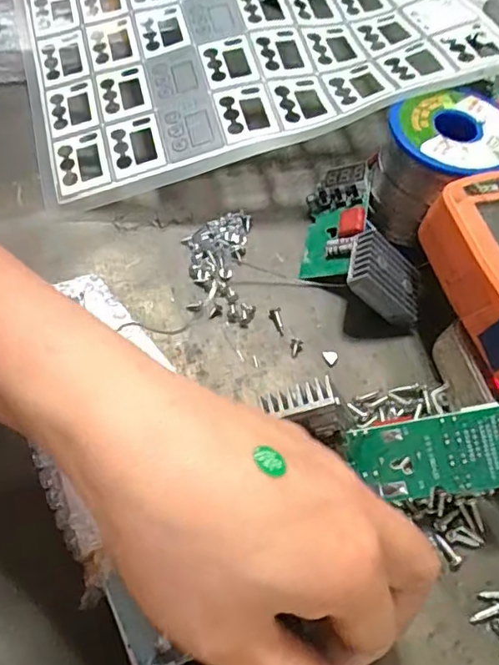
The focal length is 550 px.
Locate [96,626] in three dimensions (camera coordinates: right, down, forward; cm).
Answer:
(-6.1, 11.7, 20.9)

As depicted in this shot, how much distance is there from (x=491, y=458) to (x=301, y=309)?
116 mm

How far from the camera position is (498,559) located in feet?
0.80

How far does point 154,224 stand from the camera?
312 mm

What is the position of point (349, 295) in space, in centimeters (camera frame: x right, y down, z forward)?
(5.3, -2.0, 30.6)

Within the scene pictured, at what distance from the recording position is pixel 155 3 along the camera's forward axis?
0.35 meters

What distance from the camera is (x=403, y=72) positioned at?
0.32m

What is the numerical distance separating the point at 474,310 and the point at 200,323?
5.05 inches

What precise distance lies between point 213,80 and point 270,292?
0.424 ft

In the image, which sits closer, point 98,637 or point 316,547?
point 316,547

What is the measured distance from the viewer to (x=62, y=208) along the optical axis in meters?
0.30

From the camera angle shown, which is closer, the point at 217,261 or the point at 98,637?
the point at 98,637

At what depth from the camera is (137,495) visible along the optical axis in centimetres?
13.1

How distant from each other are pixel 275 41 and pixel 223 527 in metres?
0.30

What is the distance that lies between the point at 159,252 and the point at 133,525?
0.644 ft

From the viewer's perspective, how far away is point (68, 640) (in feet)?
0.68

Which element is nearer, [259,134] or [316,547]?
[316,547]

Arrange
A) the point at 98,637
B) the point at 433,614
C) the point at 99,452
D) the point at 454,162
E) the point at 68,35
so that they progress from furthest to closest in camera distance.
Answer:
1. the point at 68,35
2. the point at 454,162
3. the point at 433,614
4. the point at 98,637
5. the point at 99,452

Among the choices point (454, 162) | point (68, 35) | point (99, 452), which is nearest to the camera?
point (99, 452)

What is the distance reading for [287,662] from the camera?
147 millimetres

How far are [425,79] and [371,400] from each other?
0.17m

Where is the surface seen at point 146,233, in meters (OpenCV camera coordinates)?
(-0.059, -0.056, 0.309)

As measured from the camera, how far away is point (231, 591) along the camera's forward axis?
0.14 m
